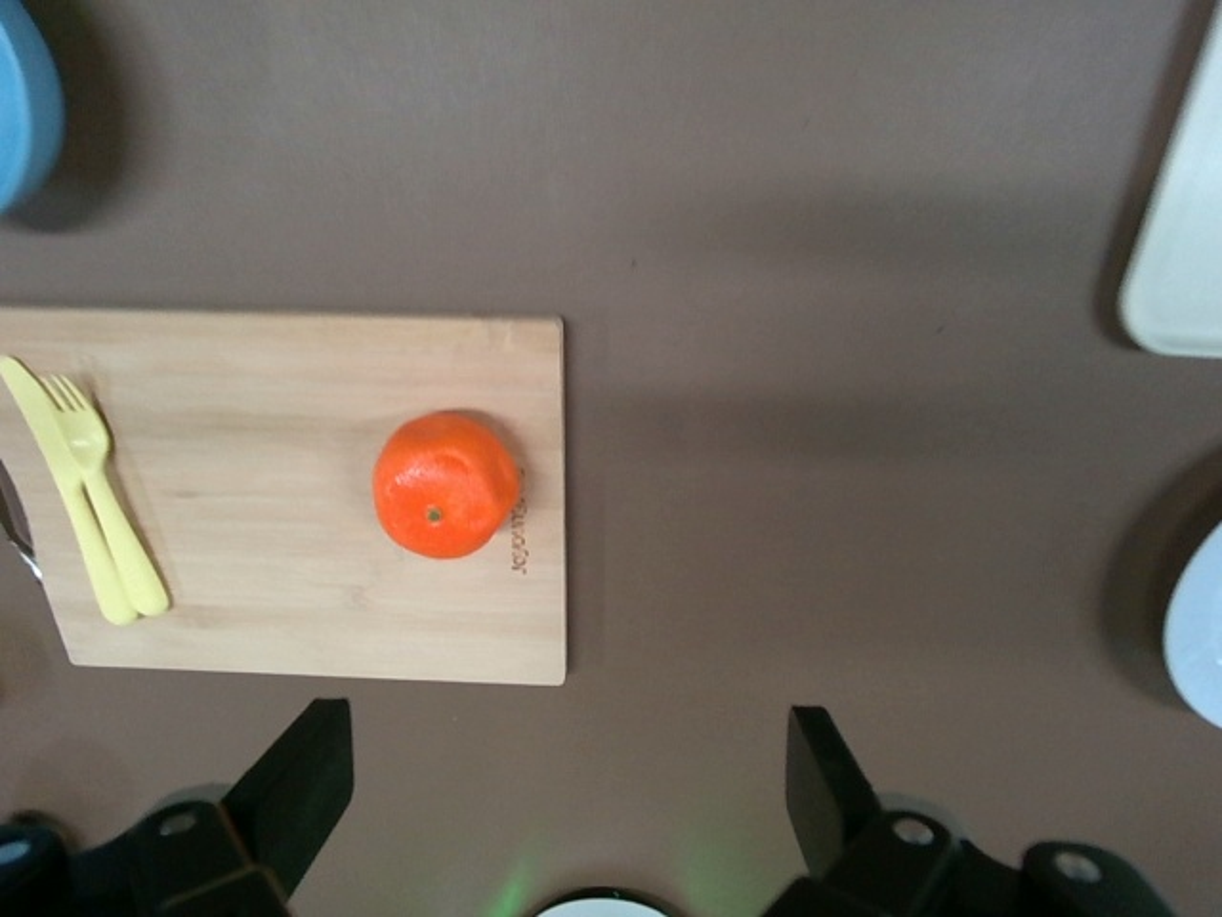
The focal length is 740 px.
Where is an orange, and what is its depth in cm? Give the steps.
Pixel: (447, 486)
Opposite edges: (403, 544), (483, 425)
Span in pixels = √((483 - 403)² + (544 - 425)²) = 143 px
True span ≈ 7.3 cm
Depth = focal length × true span / span in pixels = 740 × 7.3 / 143 = 37.8 cm
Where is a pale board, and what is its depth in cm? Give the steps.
Pixel: (252, 421)
Opposite edges: (17, 488), (563, 502)
Span in pixels = √((563 - 17)² + (502 - 488)²) = 546 px
True span ≈ 32.3 cm
Depth = focal length × true span / span in pixels = 740 × 32.3 / 546 = 43.8 cm
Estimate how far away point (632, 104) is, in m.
0.352
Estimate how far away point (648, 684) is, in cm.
49.5
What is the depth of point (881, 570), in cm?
45.5
